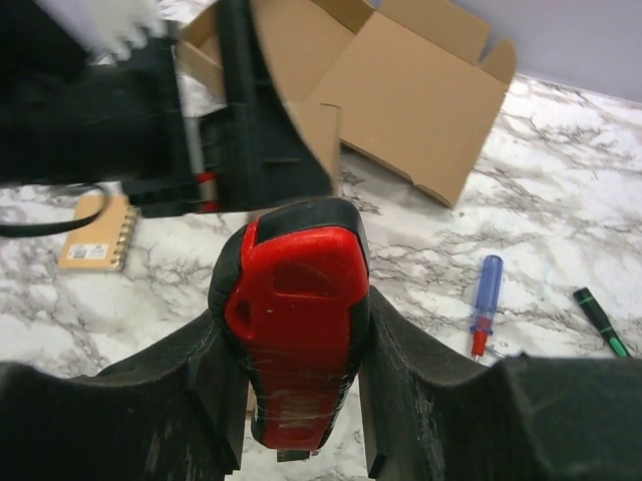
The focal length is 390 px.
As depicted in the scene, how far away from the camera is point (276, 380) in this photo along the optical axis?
117 mm

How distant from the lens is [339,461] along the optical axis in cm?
38.5

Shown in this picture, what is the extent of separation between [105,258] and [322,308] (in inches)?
18.59

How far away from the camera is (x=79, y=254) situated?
0.48 meters

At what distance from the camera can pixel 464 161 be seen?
534 millimetres

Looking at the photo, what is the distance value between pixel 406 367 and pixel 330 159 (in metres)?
0.27

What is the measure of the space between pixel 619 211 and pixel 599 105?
189 millimetres

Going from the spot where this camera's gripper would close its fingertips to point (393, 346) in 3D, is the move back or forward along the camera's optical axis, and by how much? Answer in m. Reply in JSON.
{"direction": "back", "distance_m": 0.063}

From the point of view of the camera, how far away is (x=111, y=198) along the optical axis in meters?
0.52

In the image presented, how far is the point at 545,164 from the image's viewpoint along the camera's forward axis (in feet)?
1.76

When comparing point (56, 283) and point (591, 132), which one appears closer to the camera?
point (56, 283)

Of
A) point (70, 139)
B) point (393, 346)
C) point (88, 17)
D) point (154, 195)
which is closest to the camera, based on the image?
point (393, 346)

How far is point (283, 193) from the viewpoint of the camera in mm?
217

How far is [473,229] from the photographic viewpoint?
19.49 inches

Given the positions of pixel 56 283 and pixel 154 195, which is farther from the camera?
pixel 56 283

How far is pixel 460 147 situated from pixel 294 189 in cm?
39.4

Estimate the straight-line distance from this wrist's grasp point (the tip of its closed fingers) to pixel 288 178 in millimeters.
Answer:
91

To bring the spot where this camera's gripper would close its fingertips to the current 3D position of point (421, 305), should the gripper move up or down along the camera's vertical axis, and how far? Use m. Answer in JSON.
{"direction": "down", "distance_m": 0.052}

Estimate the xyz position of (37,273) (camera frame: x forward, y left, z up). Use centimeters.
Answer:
(49.1, 36.2, -3.8)

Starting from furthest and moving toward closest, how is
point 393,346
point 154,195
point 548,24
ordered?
point 548,24
point 154,195
point 393,346

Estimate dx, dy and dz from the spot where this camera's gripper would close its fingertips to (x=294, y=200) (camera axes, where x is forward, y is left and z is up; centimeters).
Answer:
(7.3, 1.1, 4.3)

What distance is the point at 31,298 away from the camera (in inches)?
18.75

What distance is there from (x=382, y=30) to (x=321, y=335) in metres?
0.62

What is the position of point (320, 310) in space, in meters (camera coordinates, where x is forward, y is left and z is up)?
(0.092, 0.001, -0.016)

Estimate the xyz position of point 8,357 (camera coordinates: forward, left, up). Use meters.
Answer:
(0.445, 0.362, -0.131)

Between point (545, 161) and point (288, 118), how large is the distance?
0.46m

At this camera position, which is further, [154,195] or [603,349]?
[603,349]
